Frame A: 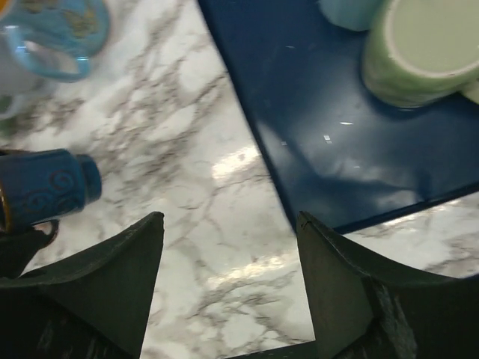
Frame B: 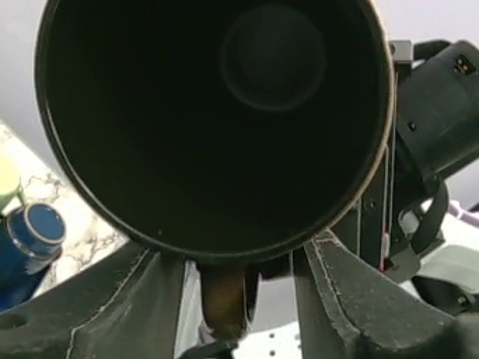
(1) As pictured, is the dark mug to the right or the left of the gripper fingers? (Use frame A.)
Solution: left
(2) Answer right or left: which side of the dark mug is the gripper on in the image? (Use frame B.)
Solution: right
